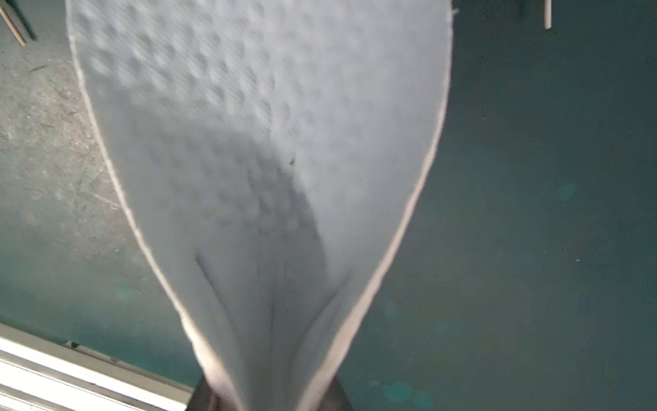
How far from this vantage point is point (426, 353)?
0.284 m

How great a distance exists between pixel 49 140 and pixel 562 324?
31.9 cm

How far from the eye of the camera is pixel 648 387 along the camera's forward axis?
1.043 ft

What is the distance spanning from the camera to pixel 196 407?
8.2cm

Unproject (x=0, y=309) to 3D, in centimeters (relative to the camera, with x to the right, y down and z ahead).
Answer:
(-21.4, 6.4, 23.7)

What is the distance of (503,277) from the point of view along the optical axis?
26.6 centimetres

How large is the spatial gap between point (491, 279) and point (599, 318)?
0.074 meters

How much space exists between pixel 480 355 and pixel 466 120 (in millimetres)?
146

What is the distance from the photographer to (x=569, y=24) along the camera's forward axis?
212 millimetres

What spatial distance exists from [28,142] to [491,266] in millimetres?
271

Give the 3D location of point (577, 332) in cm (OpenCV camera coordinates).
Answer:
(14.7, 7.0, 29.1)

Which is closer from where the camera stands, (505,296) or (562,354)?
(505,296)

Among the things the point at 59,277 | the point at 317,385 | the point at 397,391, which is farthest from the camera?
the point at 397,391

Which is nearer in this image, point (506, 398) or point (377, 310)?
point (377, 310)

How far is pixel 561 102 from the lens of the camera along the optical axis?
8.94 inches

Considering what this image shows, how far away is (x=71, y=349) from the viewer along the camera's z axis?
10.09 inches

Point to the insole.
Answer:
(258, 61)

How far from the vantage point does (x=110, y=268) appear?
23.4cm
